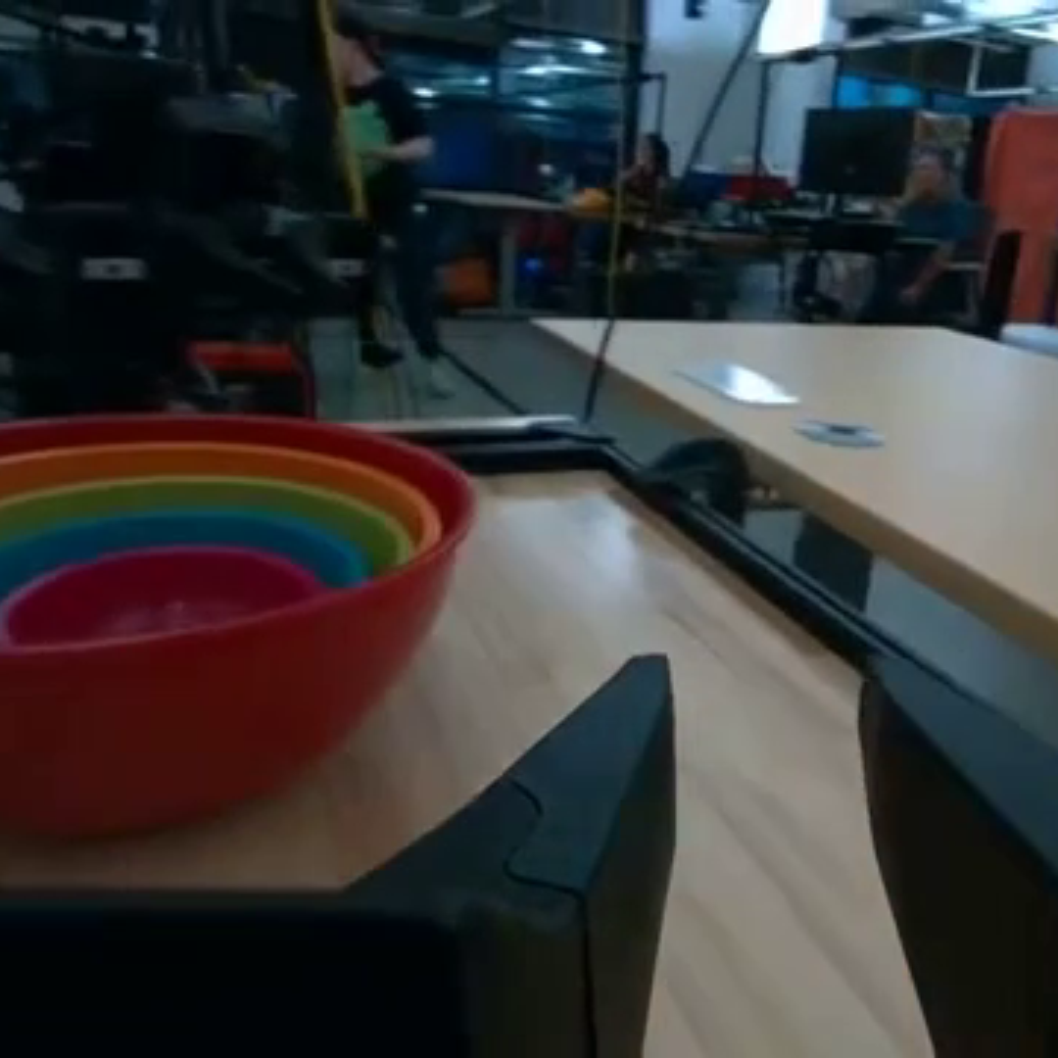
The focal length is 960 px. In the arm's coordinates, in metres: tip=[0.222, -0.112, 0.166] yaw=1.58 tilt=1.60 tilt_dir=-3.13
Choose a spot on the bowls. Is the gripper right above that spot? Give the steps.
Bowls: at (95, 603)
Where the gripper would land: below the image
Offset right in the image ≈ -0.244 m
Offset up in the image ≈ 0.271 m
Image right, in the arm's axes = (cos(yaw), sin(yaw)) = (cos(1.58), sin(1.58)) = (-0.009, 1.000)
Image up, in the arm's axes = (-sin(yaw), cos(yaw)) = (-1.000, -0.009)
Move = offset right × image right + offset up × image up = -0.244 × (-0.009, 1.000) + 0.271 × (-1.000, -0.009) = (-0.269, -0.246) m
Goal = tip + move = (0.222, -0.112) + (-0.269, -0.246) = (-0.047, -0.358) m
Distance to move = √((-0.269)² + (-0.246)²) = 0.365 m
Lined up (within 0.02 m)? 0.365 ≥ 0.02, so no
